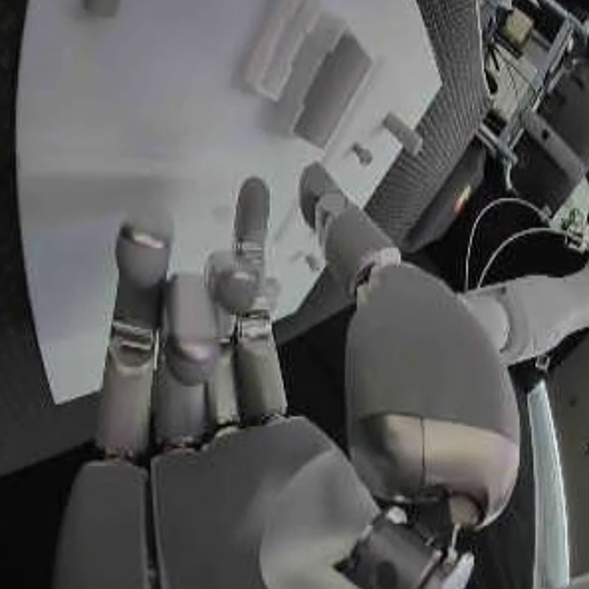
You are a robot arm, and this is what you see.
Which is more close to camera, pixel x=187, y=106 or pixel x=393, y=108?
Pixel x=187, y=106
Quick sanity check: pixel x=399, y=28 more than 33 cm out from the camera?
No
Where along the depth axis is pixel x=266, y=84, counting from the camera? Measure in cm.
14 cm
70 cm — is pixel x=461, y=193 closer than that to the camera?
No
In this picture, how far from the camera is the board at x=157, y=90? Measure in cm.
10 cm
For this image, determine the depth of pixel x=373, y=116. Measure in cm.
23 cm
